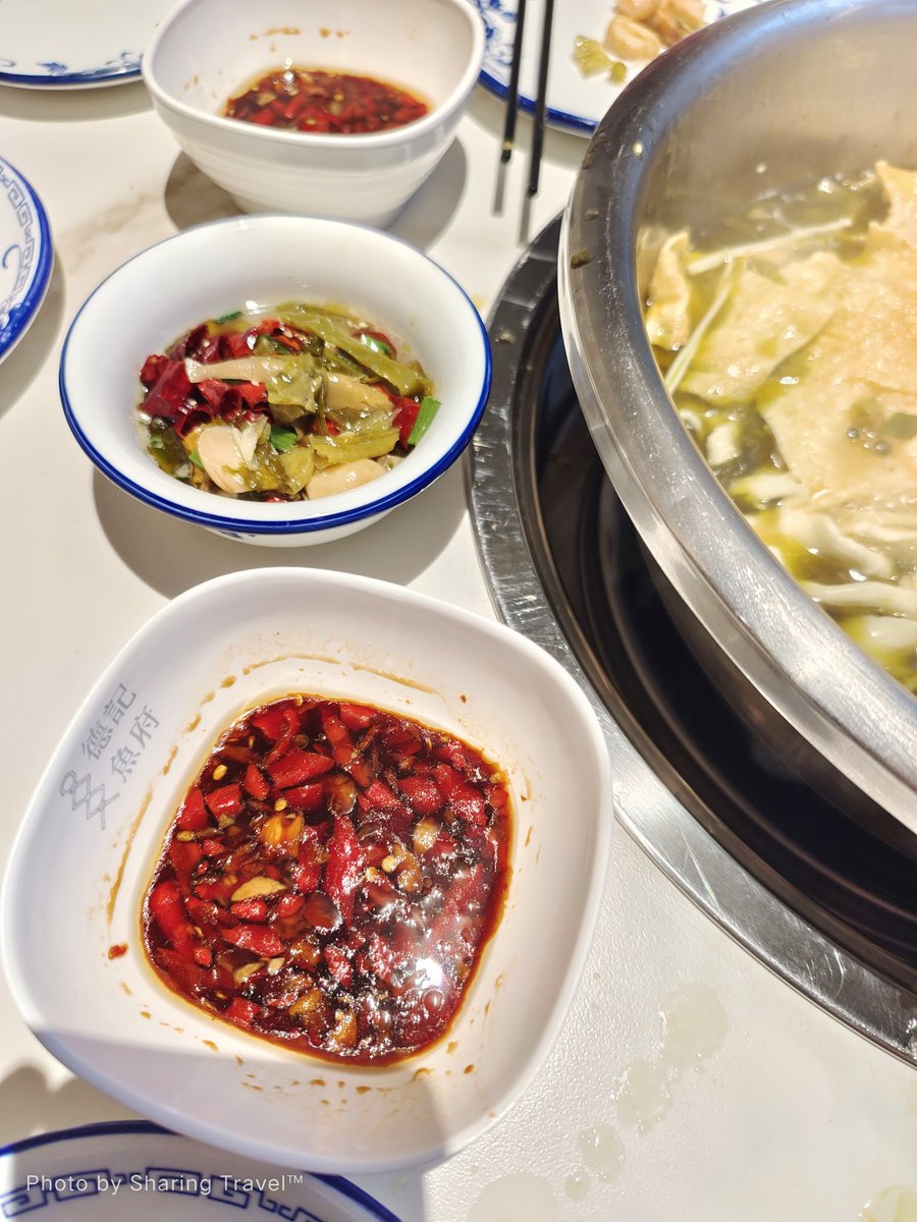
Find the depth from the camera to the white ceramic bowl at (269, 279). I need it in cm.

Around 27cm

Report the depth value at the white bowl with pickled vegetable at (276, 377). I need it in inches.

Around 10in

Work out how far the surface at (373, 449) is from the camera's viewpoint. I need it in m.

Around 0.25m

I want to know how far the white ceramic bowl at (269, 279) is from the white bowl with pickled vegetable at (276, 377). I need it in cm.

Around 4cm

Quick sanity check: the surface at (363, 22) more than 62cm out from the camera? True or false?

False

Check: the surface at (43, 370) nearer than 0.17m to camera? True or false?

False

